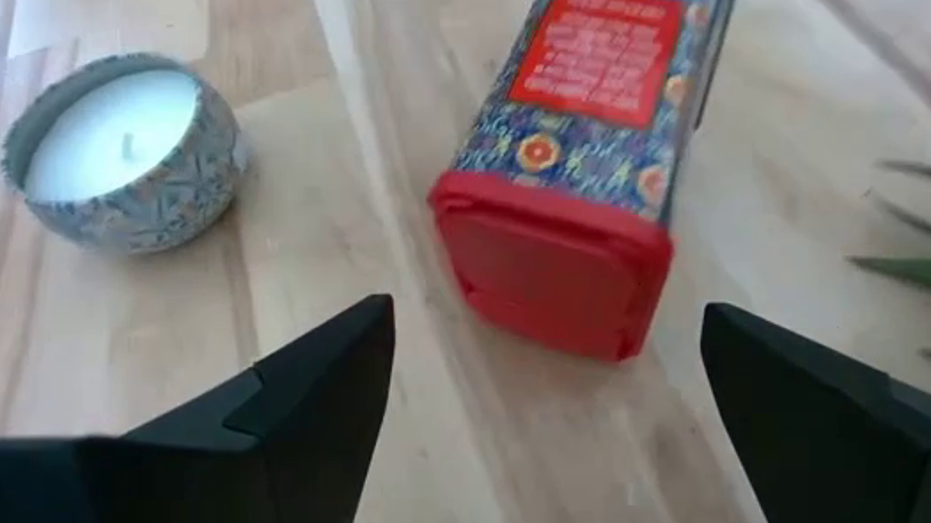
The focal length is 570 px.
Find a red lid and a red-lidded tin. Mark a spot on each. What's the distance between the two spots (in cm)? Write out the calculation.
Red lid: at (561, 257), depth ≈ 10.8 cm
Red-lidded tin: at (550, 195), depth ≈ 10.4 cm
Gap in the image plane ≈ 1.2 cm
Depth gap = 10.8 − 10.4 = 0.4 cm
Total distance = √(gap in the image plane² + depth gap²) = √(1.2² + 0.4²) = 1.3 cm
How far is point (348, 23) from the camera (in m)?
0.235
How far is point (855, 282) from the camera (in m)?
0.157
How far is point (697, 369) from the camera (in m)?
0.149
